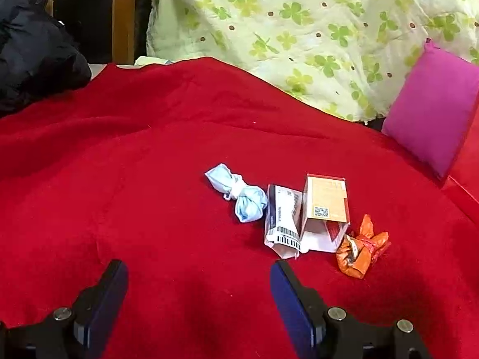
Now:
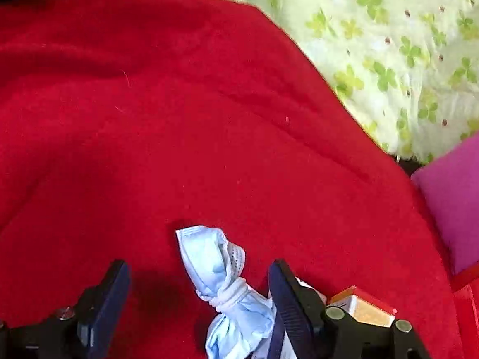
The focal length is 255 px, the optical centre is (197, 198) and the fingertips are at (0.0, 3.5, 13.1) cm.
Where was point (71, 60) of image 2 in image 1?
[107, 124]
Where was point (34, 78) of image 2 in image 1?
[88, 139]
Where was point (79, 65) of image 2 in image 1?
[112, 126]
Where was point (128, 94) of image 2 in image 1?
[148, 138]
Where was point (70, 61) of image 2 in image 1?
[107, 125]
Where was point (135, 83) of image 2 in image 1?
[151, 131]
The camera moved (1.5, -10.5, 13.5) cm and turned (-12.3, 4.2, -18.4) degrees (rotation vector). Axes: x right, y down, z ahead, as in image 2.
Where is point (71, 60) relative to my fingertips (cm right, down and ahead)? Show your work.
Same point in image 1: (107, 124)
Lens distortion: too large to triangulate
Depth by eye ~ 21.8 cm
Right of the camera ~ -13.4 cm
Down from the camera ~ -14.7 cm
Offset = (right, down, depth) - fingertips = (-13.4, -14.7, 21.8) - (0.0, 3.5, 13.1) = (-13.4, -18.2, 8.7) cm
Between the fingers? no
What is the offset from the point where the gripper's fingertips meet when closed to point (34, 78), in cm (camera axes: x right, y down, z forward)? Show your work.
Same point in image 1: (88, 139)
Lens distortion: too large to triangulate
Depth by eye ~ 19.6 cm
Right of the camera ~ -16.4 cm
Down from the camera ~ -12.1 cm
Offset = (right, down, depth) - fingertips = (-16.4, -12.1, 19.6) - (0.0, 3.5, 13.1) = (-16.4, -15.6, 6.5) cm
Between the fingers? no
